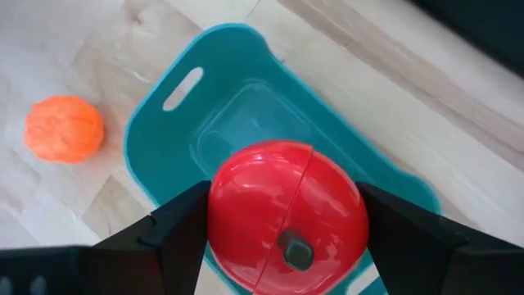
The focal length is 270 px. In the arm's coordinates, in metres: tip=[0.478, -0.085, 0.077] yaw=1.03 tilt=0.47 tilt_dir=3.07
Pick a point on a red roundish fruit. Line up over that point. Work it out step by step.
Red roundish fruit: pixel (286, 215)
Where the gripper would land: (288, 196)
Error right in the picture ≈ 0.004 m
Error up in the picture ≈ -0.001 m
Picture right, in the arm's axes = (cos(yaw), sin(yaw)) = (cos(1.03), sin(1.03)) = (0.515, 0.857)
Picture up, in the arm's axes = (-sin(yaw), cos(yaw)) = (-0.857, 0.515)
Move = error right × picture right + error up × picture up = 0.004 × (0.515, 0.857) + (-0.001) × (-0.857, 0.515) = (0.003, 0.003) m
Target = tip + move = (0.478, -0.085) + (0.003, 0.003) = (0.481, -0.082) m
Distance to move = √(0.003² + 0.003²) = 0.004 m
Lined up to begin with (within 0.02 m)? 0.004 < 0.02, so yes
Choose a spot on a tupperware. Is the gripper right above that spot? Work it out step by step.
Tupperware: pixel (221, 106)
Where the gripper would land: (288, 196)
Error right in the picture ≈ -0.056 m
Error up in the picture ≈ 0.055 m
Picture right, in the arm's axes = (cos(yaw), sin(yaw)) = (cos(1.03), sin(1.03)) = (0.515, 0.857)
Picture up, in the arm's axes = (-sin(yaw), cos(yaw)) = (-0.857, 0.515)
Move = error right × picture right + error up × picture up = -0.056 × (0.515, 0.857) + 0.055 × (-0.857, 0.515) = (-0.076, -0.020) m
Target = tip + move = (0.478, -0.085) + (-0.076, -0.020) = (0.402, -0.105) m
Distance to move = √((-0.076)² + (-0.020)²) = 0.079 m
Lined up (within 0.02 m)? 0.079 ≥ 0.02, so no
